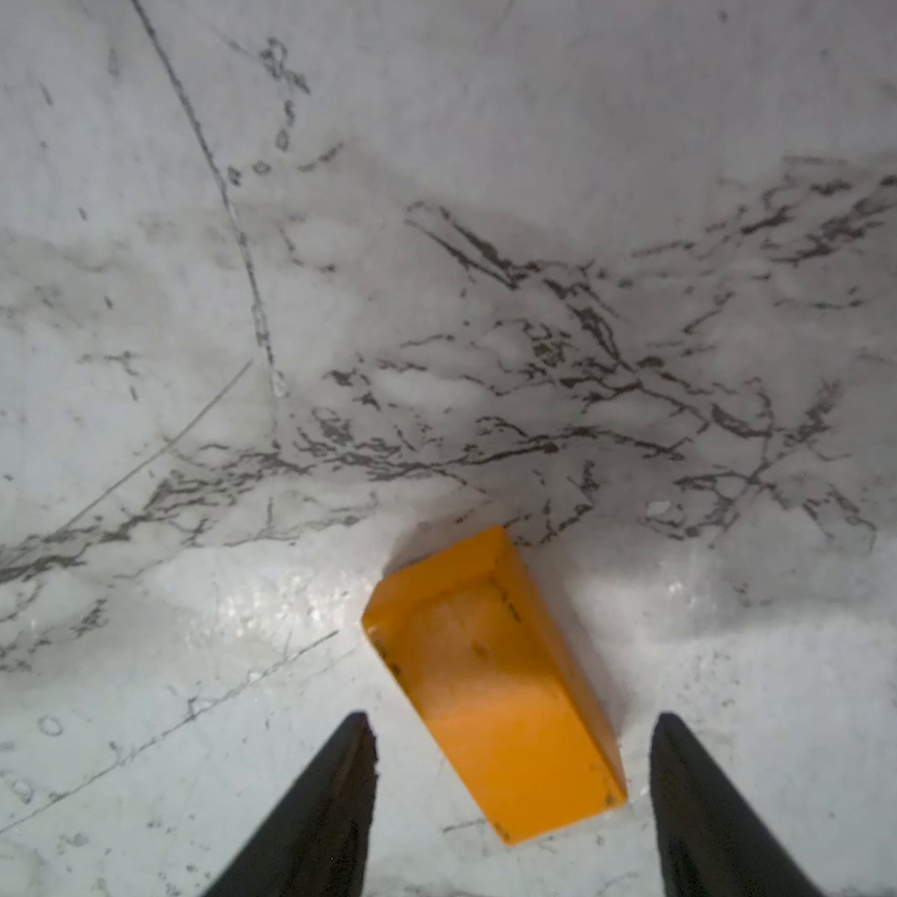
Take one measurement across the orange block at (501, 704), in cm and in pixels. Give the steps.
Real size ≈ 5.9 cm
Opposite edges: (423, 560), (567, 825)
Size in pixels = √((567 − 423)² + (825 − 560)²) = 302 px
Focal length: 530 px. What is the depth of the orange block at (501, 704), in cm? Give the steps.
Distance from the camera = focal length × real size / size in pixels = 530 × 5.9 / 302 = 10.4 cm
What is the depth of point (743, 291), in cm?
8.9
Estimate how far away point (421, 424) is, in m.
0.098
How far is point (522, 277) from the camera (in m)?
0.089
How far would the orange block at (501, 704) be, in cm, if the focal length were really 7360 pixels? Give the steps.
Distance from the camera = focal length × real size / size in pixels = 7360 × 5.9 / 302 = 143.8 cm
